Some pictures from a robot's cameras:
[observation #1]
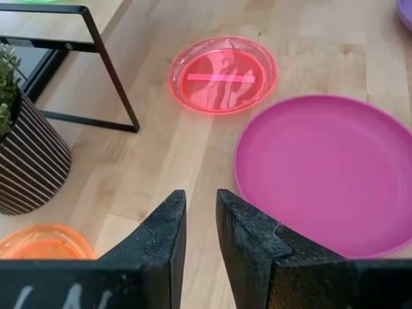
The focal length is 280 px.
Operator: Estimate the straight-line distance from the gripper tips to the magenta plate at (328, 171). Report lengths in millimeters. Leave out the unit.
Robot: 253
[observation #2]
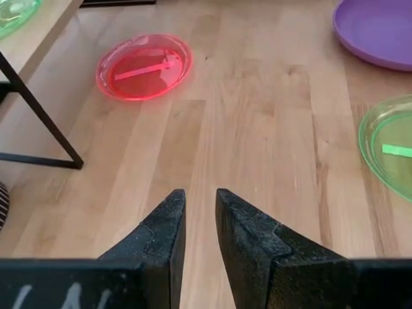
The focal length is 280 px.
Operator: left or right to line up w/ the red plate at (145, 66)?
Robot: left
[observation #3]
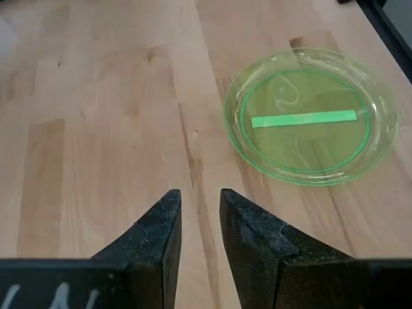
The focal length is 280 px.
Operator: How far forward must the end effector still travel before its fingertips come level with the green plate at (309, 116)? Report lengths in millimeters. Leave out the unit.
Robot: 178
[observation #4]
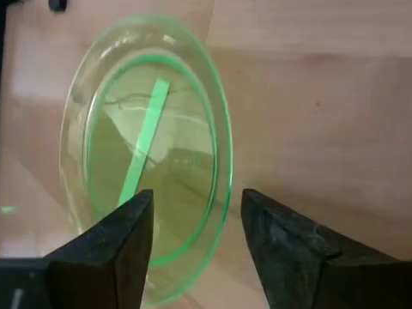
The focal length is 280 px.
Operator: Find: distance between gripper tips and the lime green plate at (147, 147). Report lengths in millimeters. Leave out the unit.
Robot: 52
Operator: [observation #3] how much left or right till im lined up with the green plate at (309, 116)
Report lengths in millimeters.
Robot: right: 123
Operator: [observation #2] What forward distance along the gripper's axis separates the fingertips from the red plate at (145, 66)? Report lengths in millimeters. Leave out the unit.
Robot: 386
